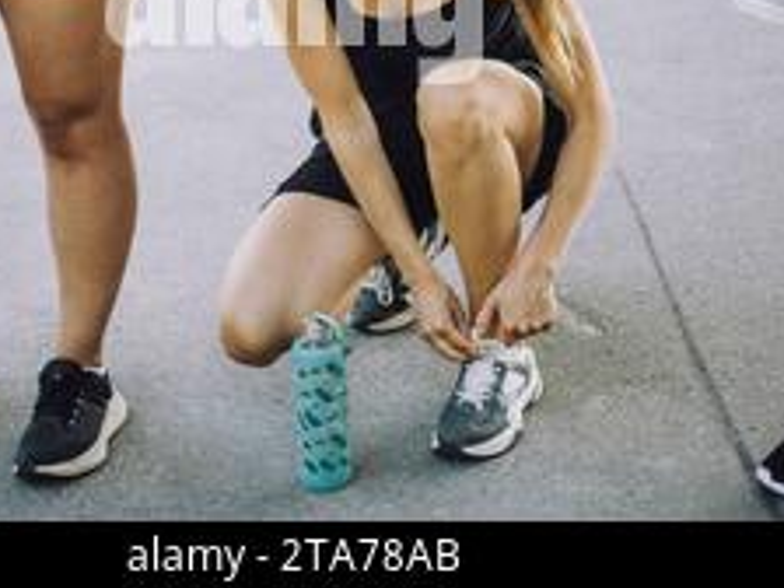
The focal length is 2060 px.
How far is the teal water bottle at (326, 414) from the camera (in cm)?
304.5
